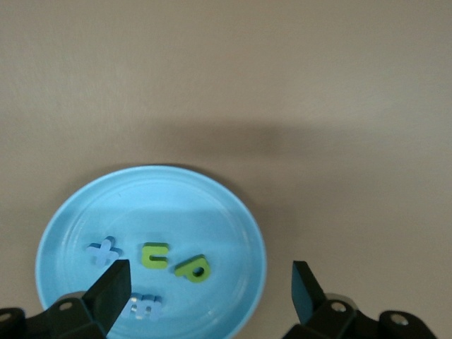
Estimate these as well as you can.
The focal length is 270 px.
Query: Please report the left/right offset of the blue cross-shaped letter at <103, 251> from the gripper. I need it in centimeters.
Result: Estimate: 10.5 cm left.
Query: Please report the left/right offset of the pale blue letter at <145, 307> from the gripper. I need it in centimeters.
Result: Estimate: 7.1 cm left.
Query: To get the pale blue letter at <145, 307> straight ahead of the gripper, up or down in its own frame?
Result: The gripper should go down.
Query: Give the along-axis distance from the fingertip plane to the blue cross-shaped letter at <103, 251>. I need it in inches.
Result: That'd be 3.4 in.
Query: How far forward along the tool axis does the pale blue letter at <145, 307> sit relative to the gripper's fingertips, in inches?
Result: That'd be 3.8 in.
